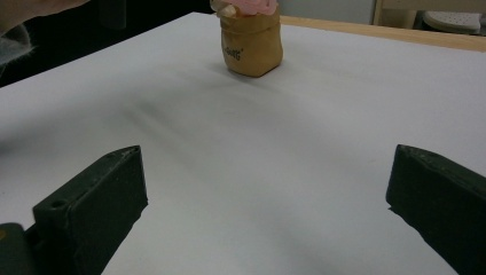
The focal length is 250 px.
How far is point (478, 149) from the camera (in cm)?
18.2
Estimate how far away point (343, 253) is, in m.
0.145
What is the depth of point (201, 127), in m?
0.266
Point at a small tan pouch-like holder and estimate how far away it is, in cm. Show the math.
Position in the image: (252, 44)
Edge pixels: (248, 17), (256, 76)
Apparent size = √((256 - 248)² + (76 - 17)²) = 60 px
Actual size ≈ 7.1 cm
Depth = focal length × actual size / apparent size = 250 × 7.1 / 60 = 29.6 cm
